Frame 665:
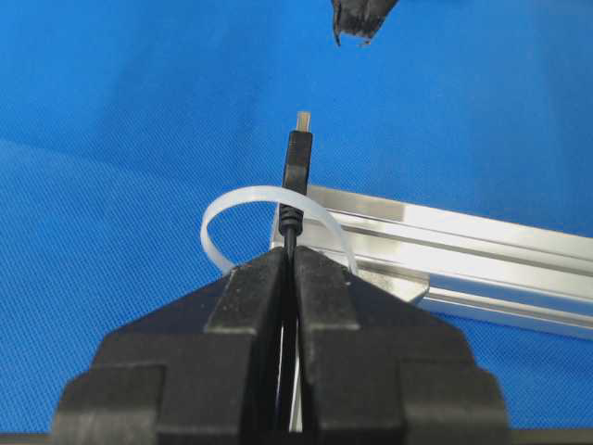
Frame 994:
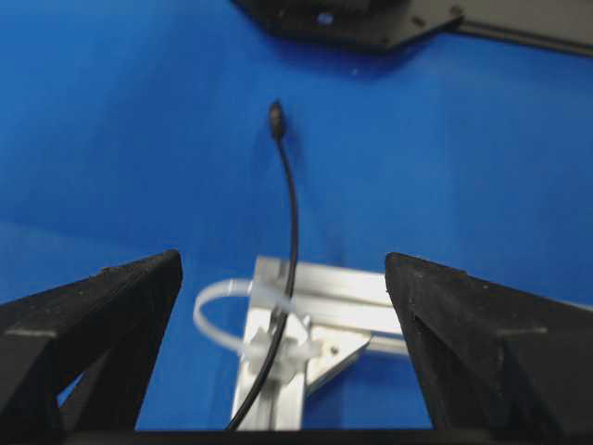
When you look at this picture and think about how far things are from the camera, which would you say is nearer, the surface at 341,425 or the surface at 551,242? The surface at 341,425 is nearer.
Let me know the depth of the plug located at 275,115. The camera is 37.8 centimeters from the plug located at 275,115.
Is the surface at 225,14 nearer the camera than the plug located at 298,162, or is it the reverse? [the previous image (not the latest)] The closer one is the plug located at 298,162.
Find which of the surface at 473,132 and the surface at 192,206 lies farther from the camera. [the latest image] The surface at 473,132 is more distant.
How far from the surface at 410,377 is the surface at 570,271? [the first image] It's about 16.8 centimeters.
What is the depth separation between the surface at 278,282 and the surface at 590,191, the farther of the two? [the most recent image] Depth difference is 10.8 centimeters.
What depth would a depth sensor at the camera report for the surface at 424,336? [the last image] Roughly 13.3 centimeters from the viewpoint.
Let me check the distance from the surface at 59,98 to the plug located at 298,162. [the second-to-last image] It comes to 16.1 centimeters.
